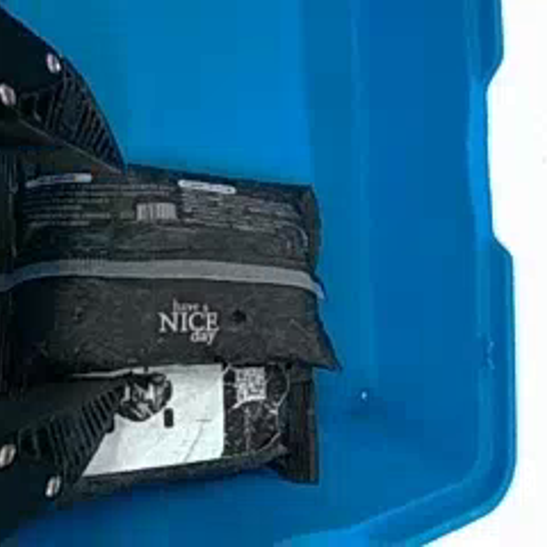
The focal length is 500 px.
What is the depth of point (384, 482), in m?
0.220
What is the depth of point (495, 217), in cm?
34.3
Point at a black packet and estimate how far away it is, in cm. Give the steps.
Pixel: (147, 265)
Edge pixels: (134, 166), (151, 363)
Span in the image = √((151 - 134)² + (363 - 166)²) = 198 px
Physical span ≈ 7.7 cm
Depth = focal length × physical span / span in the image = 500 × 7.7 / 198 = 19.4 cm
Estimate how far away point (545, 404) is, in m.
0.370
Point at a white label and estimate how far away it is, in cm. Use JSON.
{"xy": [169, 418], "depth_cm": 19.1}
